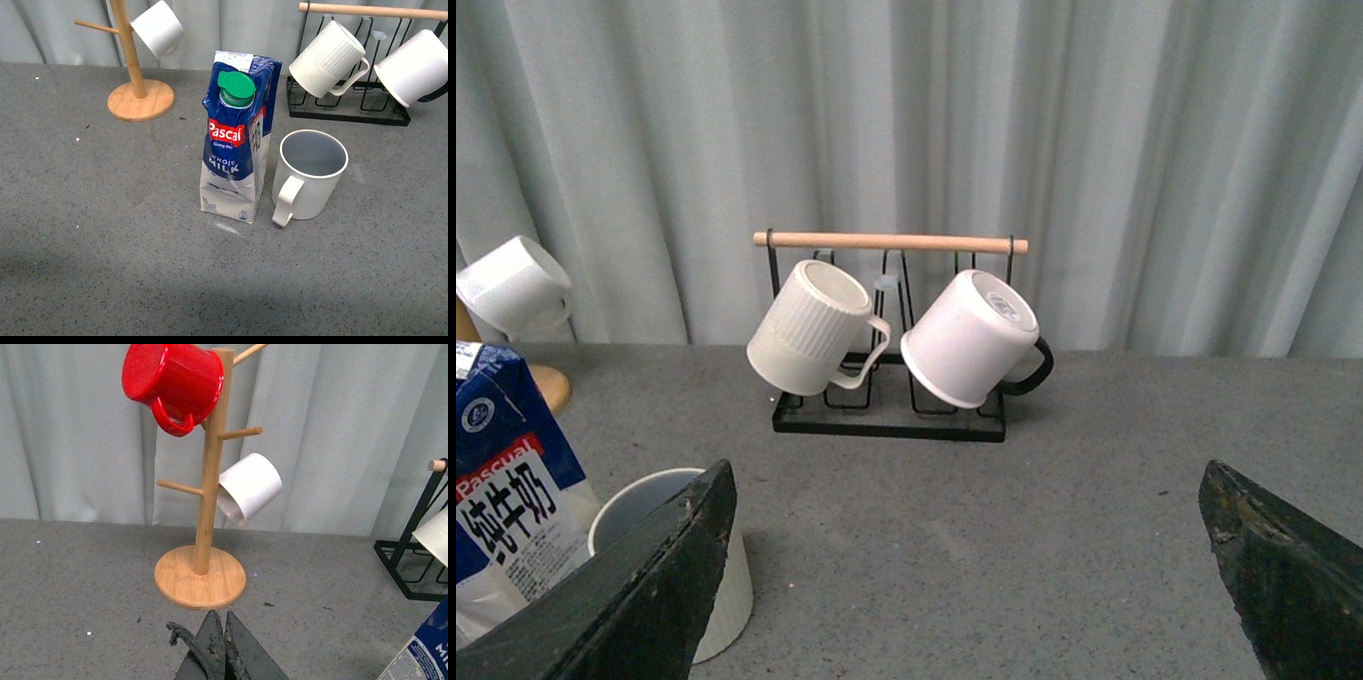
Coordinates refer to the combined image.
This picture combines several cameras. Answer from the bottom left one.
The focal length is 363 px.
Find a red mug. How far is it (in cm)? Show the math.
Location: (170, 374)
Opposite edges: (124, 361), (216, 403)
Size in the image = sqrt((216 - 124)**2 + (403 - 361)**2) = 101 px
Actual size ~ 9.2 cm
Depth = focal length * actual size / size in the image = 363 * 9.2 / 101 = 33.1 cm
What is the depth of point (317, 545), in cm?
61.3
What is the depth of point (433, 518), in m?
0.475
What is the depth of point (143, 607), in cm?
47.0
